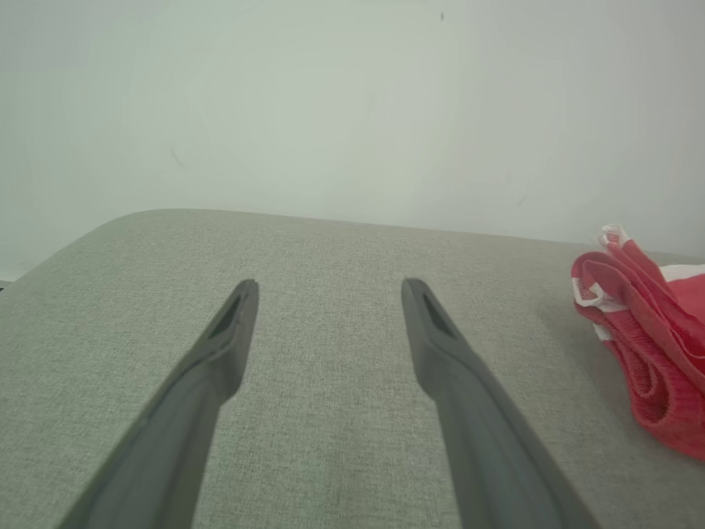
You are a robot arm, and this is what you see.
depth of the garment at pixel [686, 367]
Answer in centimetres. Leave out the unit.

19.2

Camera-to-point [591, 447] range? Answer in centimetres. Leave out the unit.

20.6

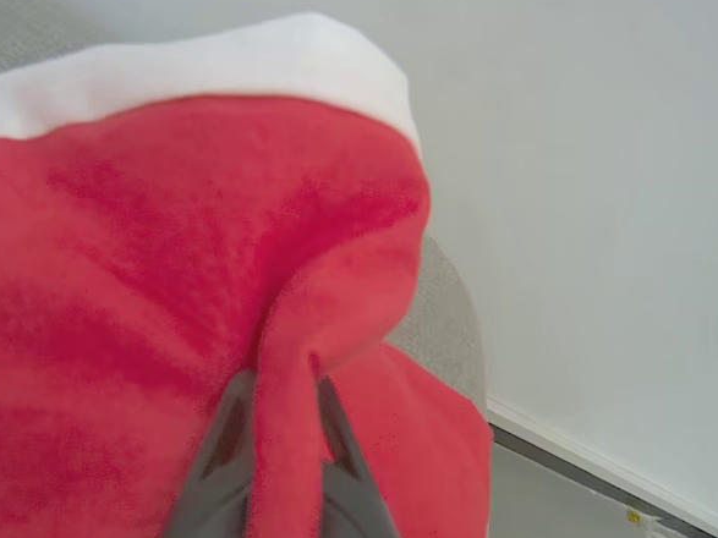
depth of point [500, 229]
Answer in centimetres. Leave out the unit.

47.9

Camera-to-point [625, 143] range? Answer in centimetres. Leave out the unit.

42.0

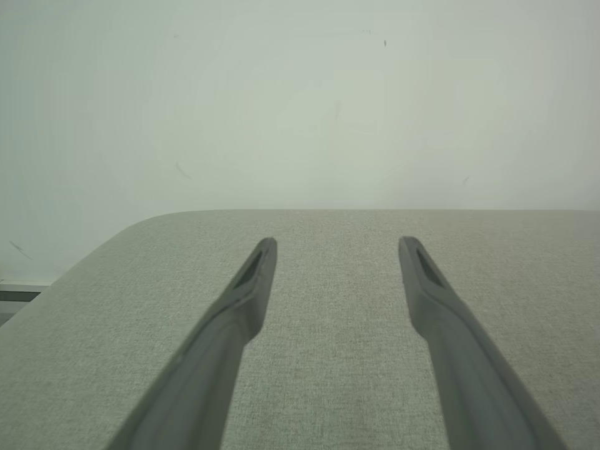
depth of point [535, 377]
Answer in centimetres. Leave out the unit.

19.3

Camera-to-point [477, 131] range? Answer in centimetres. Leave out the unit.

56.9

